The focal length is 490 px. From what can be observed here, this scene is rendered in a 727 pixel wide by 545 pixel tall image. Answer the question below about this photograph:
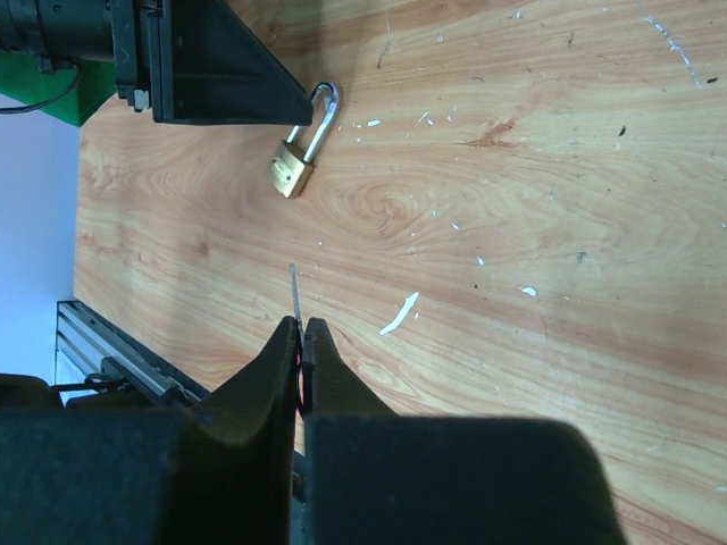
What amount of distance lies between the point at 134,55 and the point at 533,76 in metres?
0.18

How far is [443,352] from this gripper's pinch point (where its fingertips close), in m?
0.11

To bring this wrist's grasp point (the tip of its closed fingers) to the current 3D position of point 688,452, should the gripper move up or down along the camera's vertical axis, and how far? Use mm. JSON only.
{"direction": "down", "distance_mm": 44}

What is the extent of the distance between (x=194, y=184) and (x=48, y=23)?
0.646 feet

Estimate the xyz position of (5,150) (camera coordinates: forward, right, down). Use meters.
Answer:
(0.595, -0.466, -0.159)

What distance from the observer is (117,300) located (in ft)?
1.74

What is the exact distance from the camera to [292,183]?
12.13 inches

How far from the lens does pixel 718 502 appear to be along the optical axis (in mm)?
172

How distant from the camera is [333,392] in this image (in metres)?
0.09

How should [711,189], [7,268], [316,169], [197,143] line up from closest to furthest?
[711,189] → [316,169] → [197,143] → [7,268]

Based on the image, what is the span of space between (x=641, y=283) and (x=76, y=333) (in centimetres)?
66.3

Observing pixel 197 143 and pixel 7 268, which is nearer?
pixel 197 143

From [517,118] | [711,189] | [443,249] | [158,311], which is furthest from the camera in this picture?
[158,311]

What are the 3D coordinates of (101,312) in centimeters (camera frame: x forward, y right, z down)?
(56.4, -31.6, 4.9)

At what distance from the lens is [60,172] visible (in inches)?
25.43

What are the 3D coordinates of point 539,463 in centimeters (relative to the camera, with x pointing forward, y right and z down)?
(3.3, 1.1, 1.3)

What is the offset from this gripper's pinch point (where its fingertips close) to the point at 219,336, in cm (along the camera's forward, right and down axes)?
(23.5, -9.8, 3.3)

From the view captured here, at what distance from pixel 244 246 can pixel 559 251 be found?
0.23 meters

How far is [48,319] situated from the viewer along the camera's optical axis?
2.221 ft

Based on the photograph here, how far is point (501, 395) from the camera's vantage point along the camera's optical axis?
22.4 centimetres

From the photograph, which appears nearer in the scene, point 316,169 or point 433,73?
point 433,73

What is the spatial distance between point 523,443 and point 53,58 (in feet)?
0.96

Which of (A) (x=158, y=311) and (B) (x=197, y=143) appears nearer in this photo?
(B) (x=197, y=143)

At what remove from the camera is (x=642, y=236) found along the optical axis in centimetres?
18.6

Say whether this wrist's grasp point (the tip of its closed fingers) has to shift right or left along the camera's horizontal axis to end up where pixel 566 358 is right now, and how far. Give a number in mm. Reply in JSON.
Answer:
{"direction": "right", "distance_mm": 99}

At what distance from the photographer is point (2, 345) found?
0.64 metres

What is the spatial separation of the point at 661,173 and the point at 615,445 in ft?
0.34
